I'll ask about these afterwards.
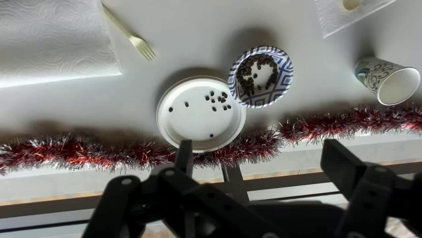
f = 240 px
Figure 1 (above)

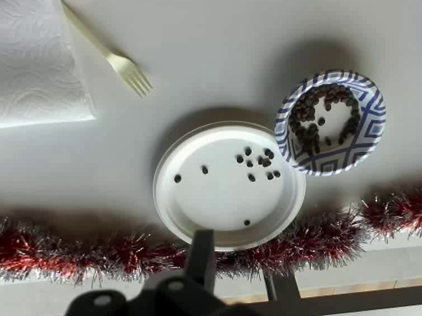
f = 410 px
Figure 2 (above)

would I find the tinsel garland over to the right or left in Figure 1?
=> left
